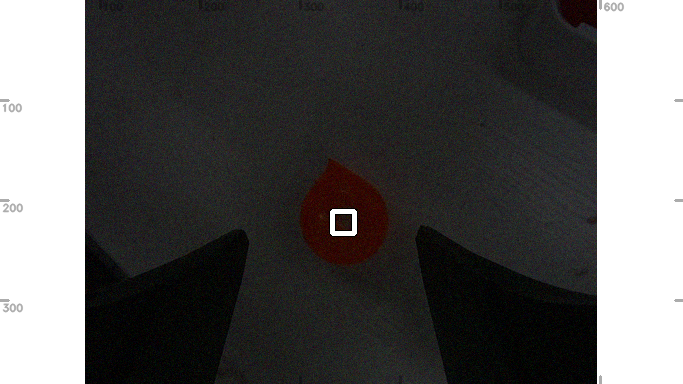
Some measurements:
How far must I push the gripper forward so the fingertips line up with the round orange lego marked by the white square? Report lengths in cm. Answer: 2.1 cm
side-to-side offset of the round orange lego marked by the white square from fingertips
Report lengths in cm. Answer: right 0.6 cm
